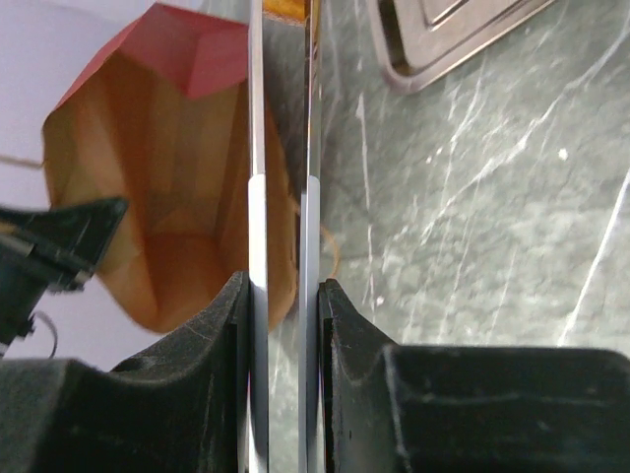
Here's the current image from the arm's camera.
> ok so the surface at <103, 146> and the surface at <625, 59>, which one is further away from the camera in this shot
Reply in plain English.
Seen from the camera, of the surface at <103, 146> and the surface at <625, 59> the further one is the surface at <103, 146>.
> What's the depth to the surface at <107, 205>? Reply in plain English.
From the look of it, the surface at <107, 205> is 38.0cm from the camera.
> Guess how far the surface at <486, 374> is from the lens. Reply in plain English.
The surface at <486, 374> is at a depth of 3.3cm.
